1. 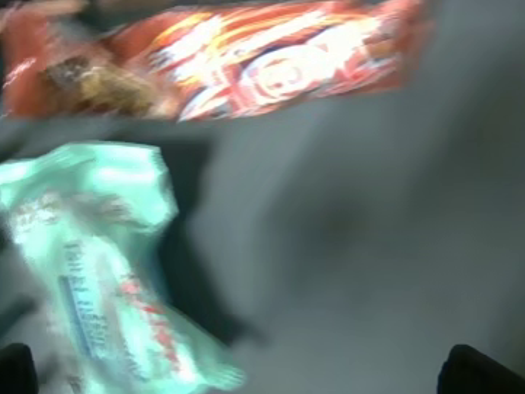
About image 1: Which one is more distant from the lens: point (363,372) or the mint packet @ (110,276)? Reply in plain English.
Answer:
Probably point (363,372).
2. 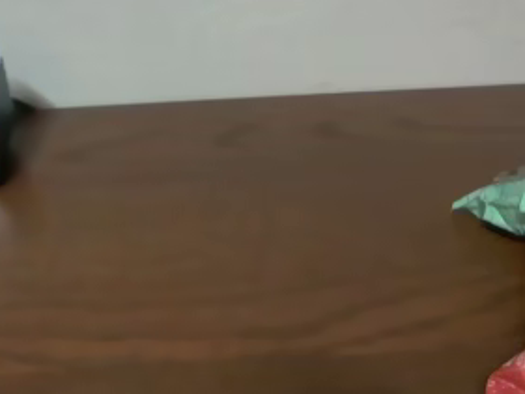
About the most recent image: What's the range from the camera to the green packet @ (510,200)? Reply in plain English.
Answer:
Depth: 39.3 cm.
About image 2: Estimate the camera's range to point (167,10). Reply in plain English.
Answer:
Roughly 54.1 cm.
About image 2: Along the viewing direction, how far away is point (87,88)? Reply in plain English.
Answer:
It's roughly 57.4 cm from the lens.
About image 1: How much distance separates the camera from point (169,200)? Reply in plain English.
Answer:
Roughly 21.8 cm.
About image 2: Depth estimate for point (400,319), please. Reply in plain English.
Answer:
Somewhere near 34.1 cm.
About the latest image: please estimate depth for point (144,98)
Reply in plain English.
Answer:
Depth: 58.4 cm.
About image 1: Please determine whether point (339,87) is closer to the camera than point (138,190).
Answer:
no
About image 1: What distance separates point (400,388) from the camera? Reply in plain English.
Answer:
Around 22.7 cm.
